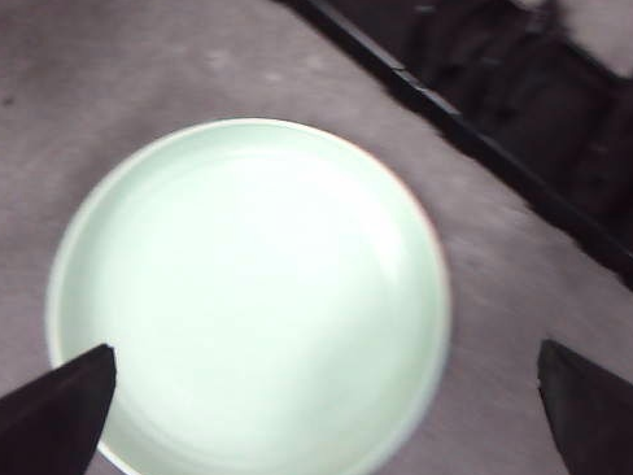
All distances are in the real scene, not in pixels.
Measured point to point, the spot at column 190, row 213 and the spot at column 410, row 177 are 5.6 inches apart.
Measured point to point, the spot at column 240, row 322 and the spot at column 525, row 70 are 9.7 inches apart.
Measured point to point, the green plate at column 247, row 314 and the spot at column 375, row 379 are 3.2 inches apart.
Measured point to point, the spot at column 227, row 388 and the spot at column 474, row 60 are 10.0 inches apart.
